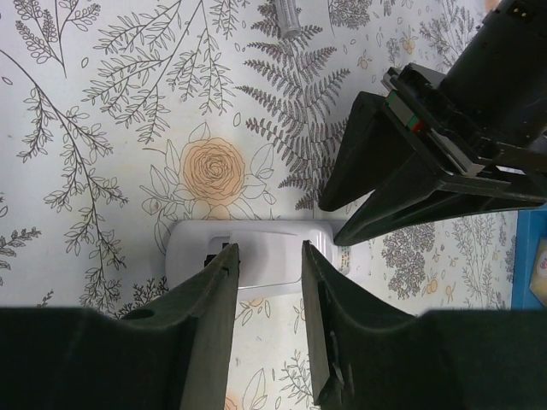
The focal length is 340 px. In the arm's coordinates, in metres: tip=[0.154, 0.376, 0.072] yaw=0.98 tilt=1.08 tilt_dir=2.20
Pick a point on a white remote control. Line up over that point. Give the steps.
White remote control: at (265, 243)
Where the gripper would land: (220, 249)
Gap right in the picture ≈ 0.023 m
Gap up in the picture ≈ 0.003 m
Picture right, in the arm's axes = (cos(yaw), sin(yaw)) = (cos(0.98), sin(0.98)) = (0.557, 0.830)
Picture up, in the arm's axes = (-sin(yaw), cos(yaw)) = (-0.830, 0.557)
Move = gap right * picture right + gap up * picture up = 0.023 * (0.557, 0.830) + 0.003 * (-0.830, 0.557) = (0.010, 0.021) m
Target = tip + move = (0.154, 0.376) + (0.010, 0.021) = (0.164, 0.397) m
Distance to move = sqrt(0.010^2 + 0.021^2) = 0.023 m
Lined up to begin with (within 0.02 m)? 0.023 >= 0.02, so no
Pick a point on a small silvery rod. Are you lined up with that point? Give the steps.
Small silvery rod: at (289, 15)
Where the gripper would land: (220, 249)
Gap right in the picture ≈ 0.043 m
Gap up in the picture ≈ 0.158 m
Picture right, in the arm's axes = (cos(yaw), sin(yaw)) = (cos(0.98), sin(0.98)) = (0.557, 0.830)
Picture up, in the arm's axes = (-sin(yaw), cos(yaw)) = (-0.830, 0.557)
Move = gap right * picture right + gap up * picture up = 0.043 * (0.557, 0.830) + 0.158 * (-0.830, 0.557) = (-0.107, 0.124) m
Target = tip + move = (0.154, 0.376) + (-0.107, 0.124) = (0.047, 0.500) m
Distance to move = sqrt((-0.107)^2 + 0.124^2) = 0.164 m
Lined up (within 0.02 m)? 0.164 >= 0.02, so no
